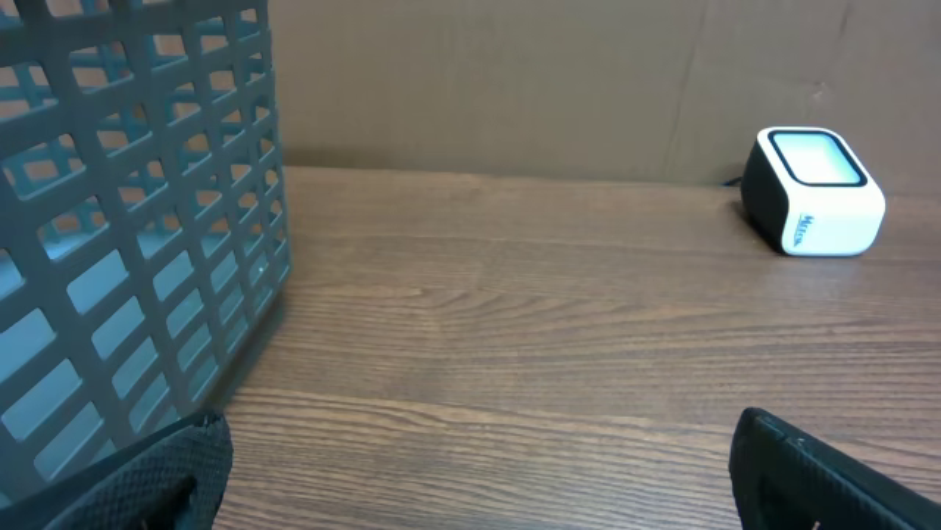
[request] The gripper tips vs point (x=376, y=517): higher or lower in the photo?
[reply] In the photo, the gripper tips appear higher than point (x=376, y=517).
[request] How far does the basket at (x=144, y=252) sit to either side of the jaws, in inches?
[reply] From here, 5.7in left.
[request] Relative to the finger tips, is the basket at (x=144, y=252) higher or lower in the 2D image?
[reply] The basket at (x=144, y=252) is higher in the 2D image.
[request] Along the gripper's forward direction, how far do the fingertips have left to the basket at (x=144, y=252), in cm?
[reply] The basket at (x=144, y=252): 12.0cm.
